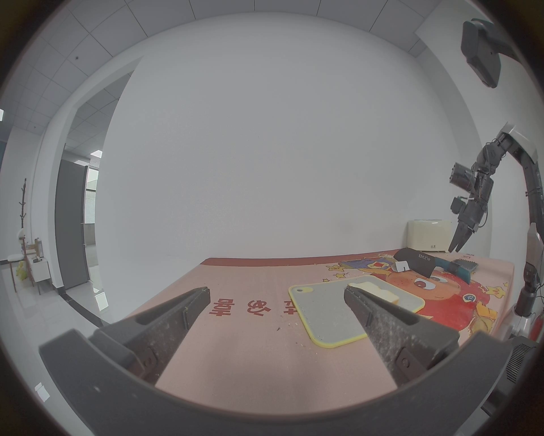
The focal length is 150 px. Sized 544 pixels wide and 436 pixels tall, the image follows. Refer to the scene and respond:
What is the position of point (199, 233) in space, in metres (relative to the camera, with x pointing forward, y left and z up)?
(0.615, 0.327, -0.068)

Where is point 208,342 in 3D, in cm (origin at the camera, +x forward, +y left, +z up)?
(16.1, 9.2, -17.8)

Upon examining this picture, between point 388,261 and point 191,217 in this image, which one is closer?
point 388,261

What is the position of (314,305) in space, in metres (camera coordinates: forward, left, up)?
(0.261, -0.081, -0.175)

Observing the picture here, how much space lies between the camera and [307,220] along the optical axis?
639 mm

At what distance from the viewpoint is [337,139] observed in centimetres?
64.7

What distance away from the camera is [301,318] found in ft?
0.737

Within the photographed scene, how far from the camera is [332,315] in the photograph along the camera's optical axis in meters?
0.225

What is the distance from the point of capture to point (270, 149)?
63.2 centimetres

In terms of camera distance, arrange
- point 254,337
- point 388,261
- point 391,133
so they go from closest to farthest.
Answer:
point 254,337 < point 388,261 < point 391,133

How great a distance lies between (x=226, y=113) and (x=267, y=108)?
20.1cm

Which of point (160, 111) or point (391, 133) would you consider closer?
point (160, 111)

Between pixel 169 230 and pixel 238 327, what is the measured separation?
0.601 metres

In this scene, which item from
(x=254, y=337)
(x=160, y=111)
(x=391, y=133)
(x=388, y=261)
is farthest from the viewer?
(x=391, y=133)

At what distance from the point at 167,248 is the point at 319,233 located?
71.3cm

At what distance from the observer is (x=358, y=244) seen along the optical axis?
0.647m

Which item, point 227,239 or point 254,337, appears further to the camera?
point 227,239

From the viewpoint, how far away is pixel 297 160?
0.642 metres

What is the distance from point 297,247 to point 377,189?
1.668 feet

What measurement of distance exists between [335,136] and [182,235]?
86.9 centimetres

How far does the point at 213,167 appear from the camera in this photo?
2.030 feet

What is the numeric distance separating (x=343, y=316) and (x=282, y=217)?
0.462 m

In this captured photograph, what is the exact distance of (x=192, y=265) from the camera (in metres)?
0.607
